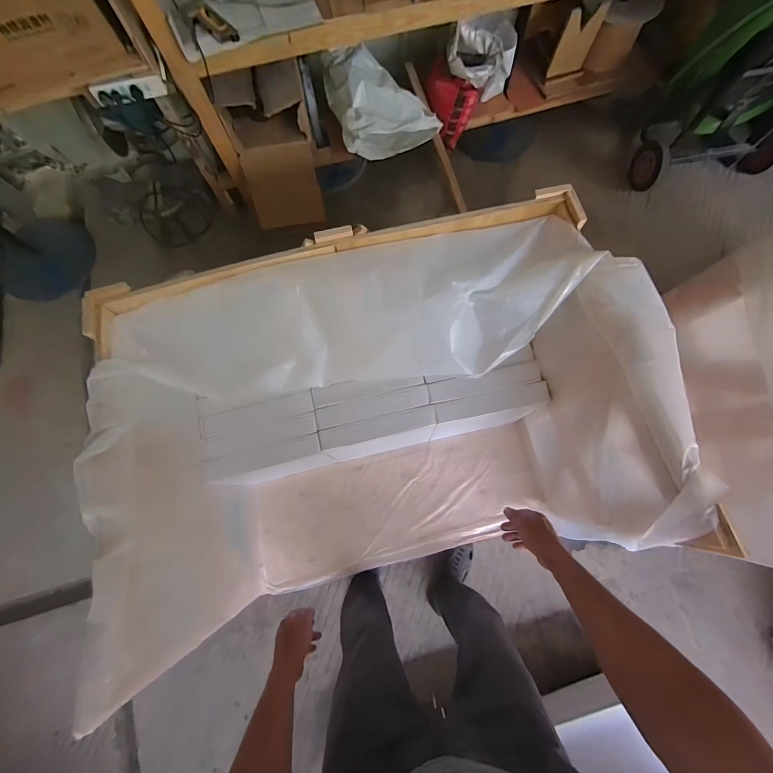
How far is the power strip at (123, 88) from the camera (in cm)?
101.5
